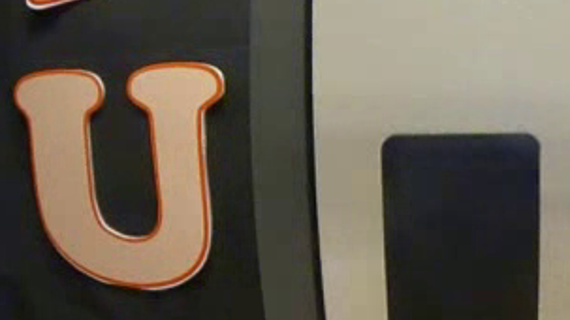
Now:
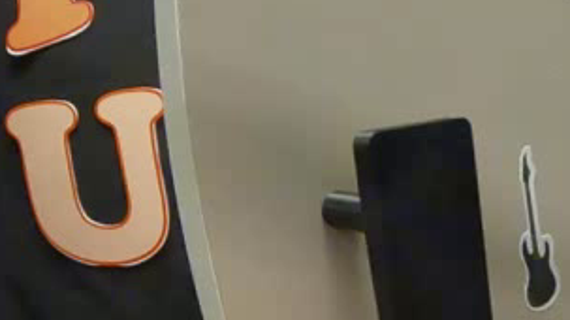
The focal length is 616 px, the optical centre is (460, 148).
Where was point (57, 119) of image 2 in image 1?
[78, 94]
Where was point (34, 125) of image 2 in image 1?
[49, 99]
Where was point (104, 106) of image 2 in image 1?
[139, 82]
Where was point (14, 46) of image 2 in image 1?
out of view
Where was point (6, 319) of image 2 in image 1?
out of view
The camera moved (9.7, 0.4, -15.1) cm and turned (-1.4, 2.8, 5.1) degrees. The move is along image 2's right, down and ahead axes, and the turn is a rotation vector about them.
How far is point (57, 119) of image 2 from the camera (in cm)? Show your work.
Match in image 1: (78, 94)
Lens distortion: too large to triangulate
Depth ~ 77.7 cm
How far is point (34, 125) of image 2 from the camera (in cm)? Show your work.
Match in image 1: (49, 99)
Lens distortion: too large to triangulate
Depth ~ 77.5 cm
